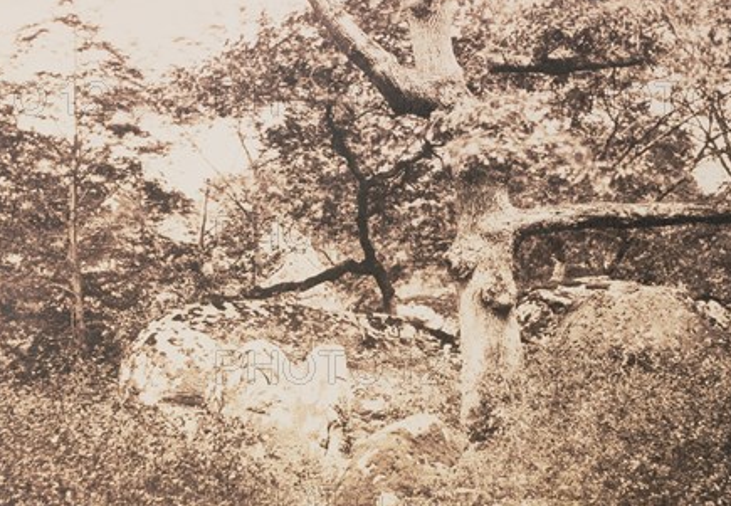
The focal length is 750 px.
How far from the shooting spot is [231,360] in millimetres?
4843

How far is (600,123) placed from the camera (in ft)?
17.1

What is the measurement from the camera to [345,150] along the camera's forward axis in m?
5.27

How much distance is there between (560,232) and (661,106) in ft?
3.72

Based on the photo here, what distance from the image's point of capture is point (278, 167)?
5.21m

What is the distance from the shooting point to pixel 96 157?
504 cm

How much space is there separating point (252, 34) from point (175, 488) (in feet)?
9.98

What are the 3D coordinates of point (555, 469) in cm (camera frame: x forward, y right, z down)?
(454, 118, 134)

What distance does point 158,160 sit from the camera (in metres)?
5.09

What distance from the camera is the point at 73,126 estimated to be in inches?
199

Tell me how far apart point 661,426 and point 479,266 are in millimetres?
1543

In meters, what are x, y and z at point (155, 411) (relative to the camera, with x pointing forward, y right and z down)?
(4.73, -1.34, 1.01)

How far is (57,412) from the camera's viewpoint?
4715 mm

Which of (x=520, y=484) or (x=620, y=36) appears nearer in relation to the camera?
(x=520, y=484)

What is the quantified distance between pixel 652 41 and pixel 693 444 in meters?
2.85

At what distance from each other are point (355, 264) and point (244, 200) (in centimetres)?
88

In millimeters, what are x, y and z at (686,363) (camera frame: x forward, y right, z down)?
(4943, 2156, 745)

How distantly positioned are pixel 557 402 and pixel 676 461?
2.63 feet

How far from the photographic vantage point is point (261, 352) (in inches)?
192
